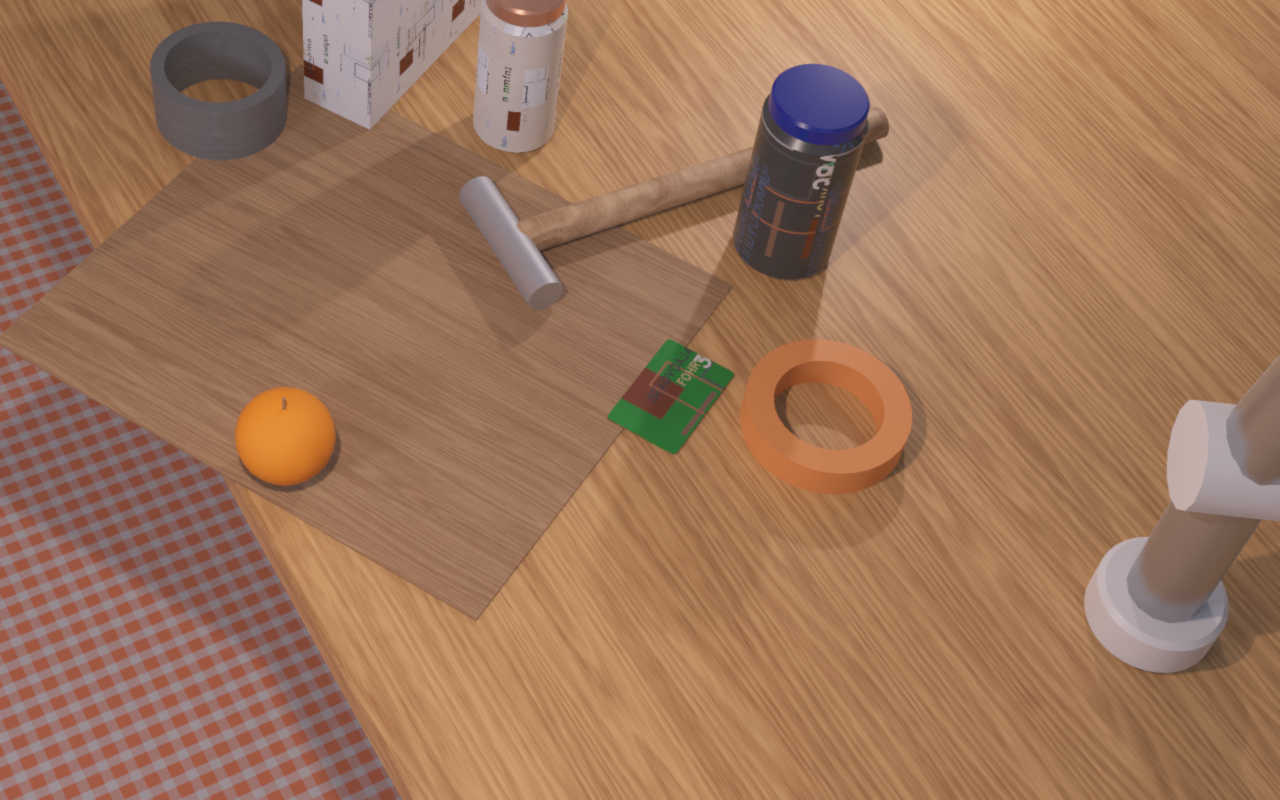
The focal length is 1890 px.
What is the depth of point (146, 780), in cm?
175.5
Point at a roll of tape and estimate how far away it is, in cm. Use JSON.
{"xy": [212, 62], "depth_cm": 141.3}
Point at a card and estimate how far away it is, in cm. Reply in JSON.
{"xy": [670, 396], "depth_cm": 129.2}
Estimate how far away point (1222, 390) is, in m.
1.361
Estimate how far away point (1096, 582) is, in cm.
120.8
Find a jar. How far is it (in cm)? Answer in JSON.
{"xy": [801, 170], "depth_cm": 128.2}
